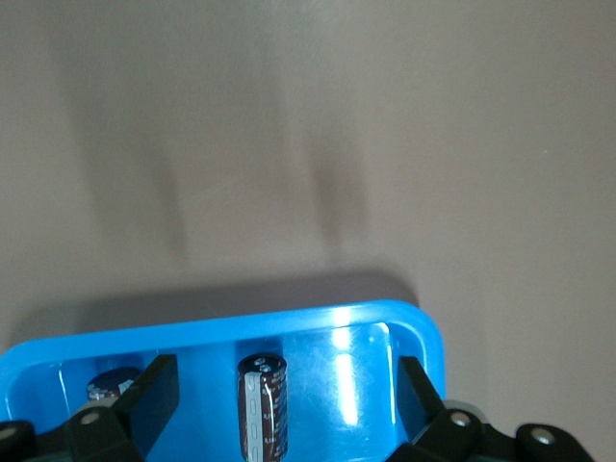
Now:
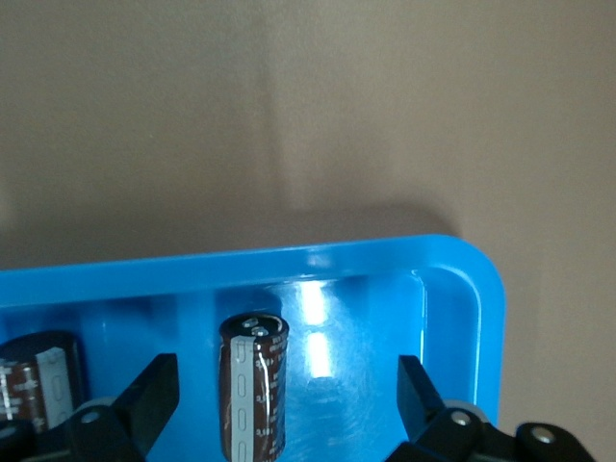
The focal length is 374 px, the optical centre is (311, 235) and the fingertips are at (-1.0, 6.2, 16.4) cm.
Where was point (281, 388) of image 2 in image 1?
[282, 409]
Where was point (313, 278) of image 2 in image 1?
[302, 331]
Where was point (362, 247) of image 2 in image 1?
[336, 309]
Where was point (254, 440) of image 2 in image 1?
[263, 446]
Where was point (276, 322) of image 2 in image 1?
[277, 361]
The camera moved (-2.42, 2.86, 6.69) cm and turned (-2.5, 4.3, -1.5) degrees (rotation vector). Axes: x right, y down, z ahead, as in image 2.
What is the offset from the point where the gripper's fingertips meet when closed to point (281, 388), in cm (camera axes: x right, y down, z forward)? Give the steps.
In image 1: (282, 409)
Lens distortion: small
Without the rotation = (282, 409) rotated by (2.5, -4.3, 1.5) degrees = (250, 390)
Shift in x = 250 - 281 = -31 px
Pixels from centre = 250 - 311 = -61 px
Depth = (focal length * move right - pixels from centre * move ahead) / shift = (374 * (-2.42) - (-61) * 6.69) / (-31) = (-905.08 - (-408.09)) / (-31) = -496.99 / (-31) = 16.0 cm
Right of the camera = (x - centre x) * depth / focal length = (281 - 311) * 16.0 / 374 = -1.3 cm
Down from the camera = (y - centre y) * depth / focal length = (388 - 235) * 16.0 / 374 = 6.5 cm
Offset = (right, down, depth) - fingertips = (-1.3, 6.5, 16.0) - (-1.0, 6.2, 16.4) = (-0.3, 0.3, -0.4) cm
Between the fingers? yes
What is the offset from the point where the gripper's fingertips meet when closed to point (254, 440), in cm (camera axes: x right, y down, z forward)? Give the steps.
In image 1: (263, 446)
Lens distortion: small
Without the rotation = (263, 446) rotated by (2.5, -4.3, 1.5) degrees = (230, 426)
Shift in x = 230 - 254 = -24 px
Pixels from centre = 230 - 311 = -81 px
Depth = (focal length * move right - pixels from centre * move ahead) / shift = (374 * (-2.42) - (-81) * 6.69) / (-24) = (-905.08 - (-541.89)) / (-24) = -363.19 / (-24) = 15.1 cm
Right of the camera = (x - centre x) * depth / focal length = (254 - 311) * 15.1 / 374 = -2.3 cm
Down from the camera = (y - centre y) * depth / focal length = (440 - 235) * 15.1 / 374 = 8.3 cm
Offset = (right, down, depth) - fingertips = (-2.3, 8.3, 15.1) - (-1.0, 6.2, 16.4) = (-1.3, 2.1, -1.3) cm
Between the fingers? no
